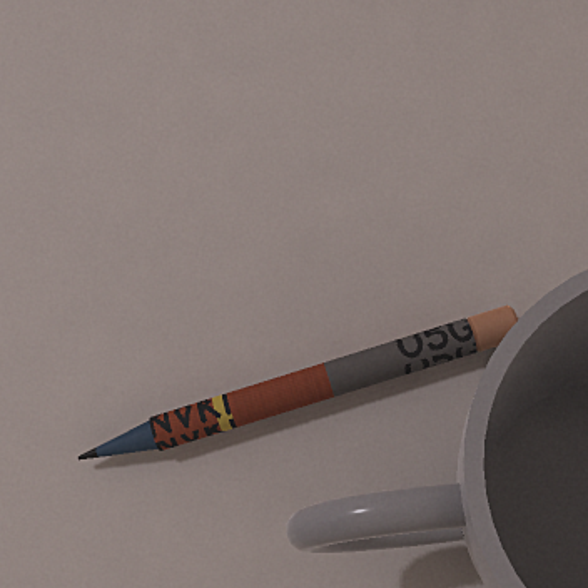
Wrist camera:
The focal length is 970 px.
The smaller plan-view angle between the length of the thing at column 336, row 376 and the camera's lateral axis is 17°.
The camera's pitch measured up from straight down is 19°.
